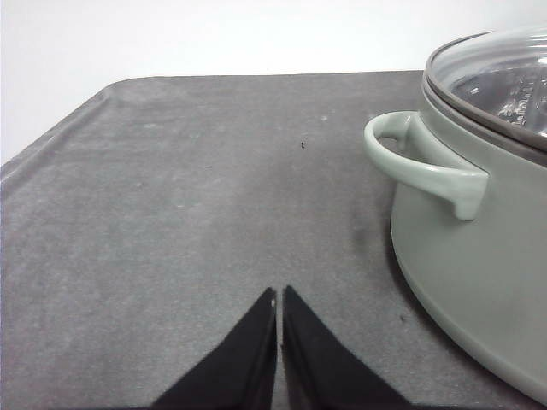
> The steamer at column 479, row 231 is how far from the camera? Answer in a sentence.
The z-distance from the camera to the steamer at column 479, row 231 is 18.1 cm.
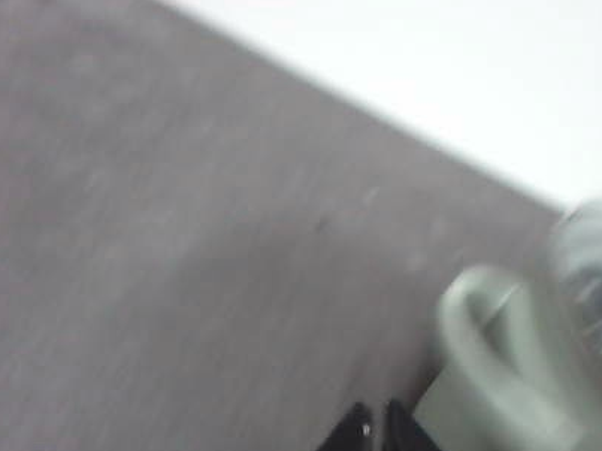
> The spot at column 226, row 90 is how far from the camera? Answer in a sentence.
The z-distance from the camera to the spot at column 226, row 90 is 63.6 cm.
